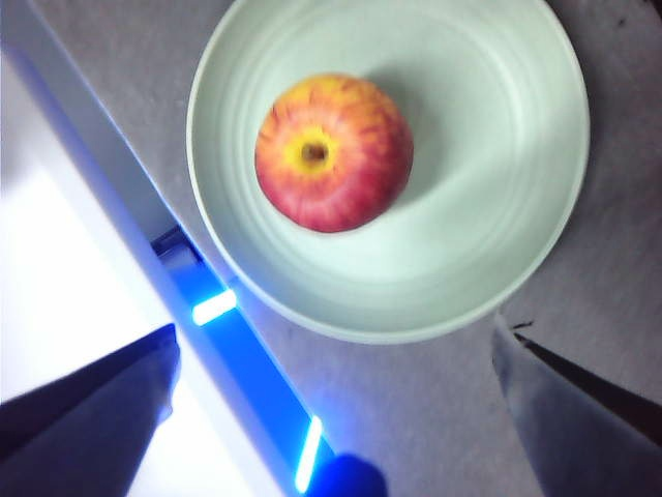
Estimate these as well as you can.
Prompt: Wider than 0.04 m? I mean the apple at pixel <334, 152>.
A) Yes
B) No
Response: A) Yes

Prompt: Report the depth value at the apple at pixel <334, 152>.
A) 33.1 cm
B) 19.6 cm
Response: B) 19.6 cm

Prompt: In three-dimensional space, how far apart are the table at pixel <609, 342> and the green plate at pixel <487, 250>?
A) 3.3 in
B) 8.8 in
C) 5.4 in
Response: A) 3.3 in

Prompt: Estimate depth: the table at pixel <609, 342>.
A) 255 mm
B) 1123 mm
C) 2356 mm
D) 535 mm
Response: A) 255 mm

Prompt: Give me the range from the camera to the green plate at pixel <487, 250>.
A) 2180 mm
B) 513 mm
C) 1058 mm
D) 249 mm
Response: D) 249 mm

